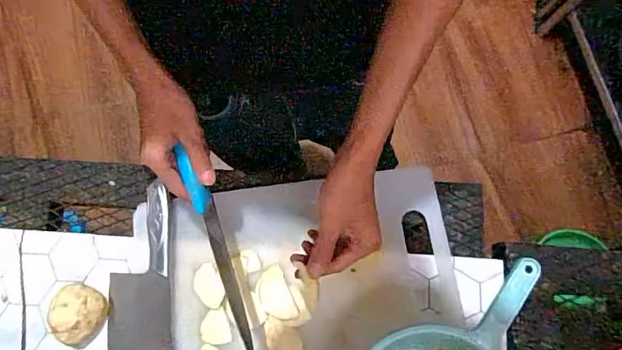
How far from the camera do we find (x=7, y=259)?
20.88 inches

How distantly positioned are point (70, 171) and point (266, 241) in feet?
0.969

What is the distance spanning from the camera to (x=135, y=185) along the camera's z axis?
57.1 cm

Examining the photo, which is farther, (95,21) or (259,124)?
(259,124)

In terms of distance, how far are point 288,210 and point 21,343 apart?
366 millimetres

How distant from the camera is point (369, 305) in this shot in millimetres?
528

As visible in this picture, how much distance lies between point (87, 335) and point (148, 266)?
102mm

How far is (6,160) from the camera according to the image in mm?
586

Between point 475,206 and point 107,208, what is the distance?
1.616 feet

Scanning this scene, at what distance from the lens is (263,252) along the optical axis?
0.544 m

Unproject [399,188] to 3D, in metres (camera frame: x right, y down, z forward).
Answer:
(0.118, 0.018, 0.567)

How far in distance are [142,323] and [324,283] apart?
22.9cm

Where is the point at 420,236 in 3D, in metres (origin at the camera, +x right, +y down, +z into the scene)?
(0.142, 0.080, 0.555)

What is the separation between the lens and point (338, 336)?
51.6 cm

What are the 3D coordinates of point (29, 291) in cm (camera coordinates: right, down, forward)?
(-35.5, 14.7, 52.3)

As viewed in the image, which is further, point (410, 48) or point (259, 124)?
point (259, 124)

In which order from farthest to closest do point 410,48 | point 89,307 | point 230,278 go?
point 89,307, point 230,278, point 410,48

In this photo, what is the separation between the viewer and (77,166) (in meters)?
0.583

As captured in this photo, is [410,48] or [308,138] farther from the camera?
[308,138]

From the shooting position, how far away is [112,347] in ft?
1.686

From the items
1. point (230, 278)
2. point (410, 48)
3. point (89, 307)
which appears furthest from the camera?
point (89, 307)

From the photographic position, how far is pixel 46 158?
23.30 inches

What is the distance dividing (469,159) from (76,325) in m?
0.532
